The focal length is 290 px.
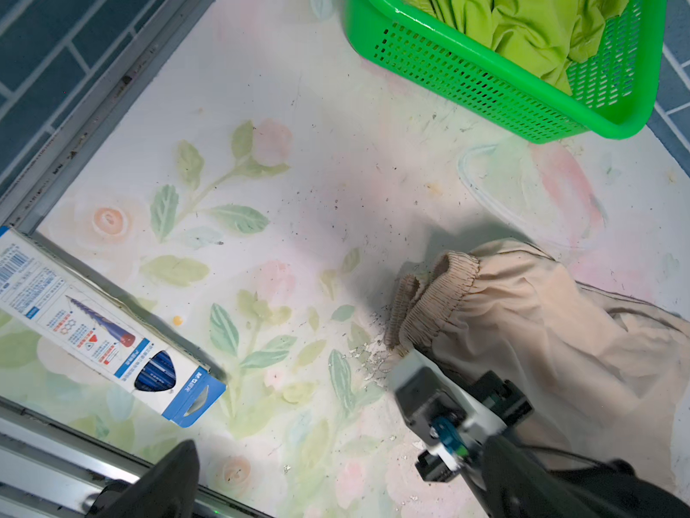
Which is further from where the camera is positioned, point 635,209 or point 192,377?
point 635,209

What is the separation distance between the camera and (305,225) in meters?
0.31

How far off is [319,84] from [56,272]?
288 millimetres

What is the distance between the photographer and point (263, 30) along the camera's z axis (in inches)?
12.18

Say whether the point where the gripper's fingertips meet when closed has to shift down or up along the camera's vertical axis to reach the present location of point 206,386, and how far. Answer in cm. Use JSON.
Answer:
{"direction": "down", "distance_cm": 4.9}

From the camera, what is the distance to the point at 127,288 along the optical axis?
25.1 centimetres

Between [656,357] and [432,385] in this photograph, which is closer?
[432,385]

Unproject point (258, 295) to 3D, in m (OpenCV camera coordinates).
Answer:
(-0.086, 0.035, 0.286)

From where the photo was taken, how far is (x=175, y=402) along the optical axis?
0.24 metres

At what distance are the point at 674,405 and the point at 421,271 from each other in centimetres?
49.9

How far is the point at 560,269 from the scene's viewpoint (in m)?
0.34

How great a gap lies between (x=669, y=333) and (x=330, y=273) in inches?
21.24

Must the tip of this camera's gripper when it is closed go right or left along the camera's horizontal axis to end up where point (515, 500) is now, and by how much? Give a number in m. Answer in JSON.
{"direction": "right", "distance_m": 0.049}

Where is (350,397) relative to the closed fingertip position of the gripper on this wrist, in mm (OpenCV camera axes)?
(8, 85, 218)

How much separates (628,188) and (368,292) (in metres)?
0.49

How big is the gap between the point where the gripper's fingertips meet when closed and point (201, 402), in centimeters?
20.9

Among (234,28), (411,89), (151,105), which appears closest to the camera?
(151,105)

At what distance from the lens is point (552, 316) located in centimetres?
35.4

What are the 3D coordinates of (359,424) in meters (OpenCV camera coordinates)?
(0.016, 0.171, 0.309)

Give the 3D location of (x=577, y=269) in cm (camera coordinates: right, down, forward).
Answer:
(34.6, 1.6, 43.6)

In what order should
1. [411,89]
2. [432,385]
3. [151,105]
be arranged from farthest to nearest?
[411,89] → [151,105] → [432,385]

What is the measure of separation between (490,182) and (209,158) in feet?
1.11

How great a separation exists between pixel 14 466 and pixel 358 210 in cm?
36.0

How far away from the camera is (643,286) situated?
486mm

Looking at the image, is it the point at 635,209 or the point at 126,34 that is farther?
the point at 635,209

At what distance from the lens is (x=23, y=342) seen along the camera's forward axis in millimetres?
222

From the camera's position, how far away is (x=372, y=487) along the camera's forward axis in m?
0.31
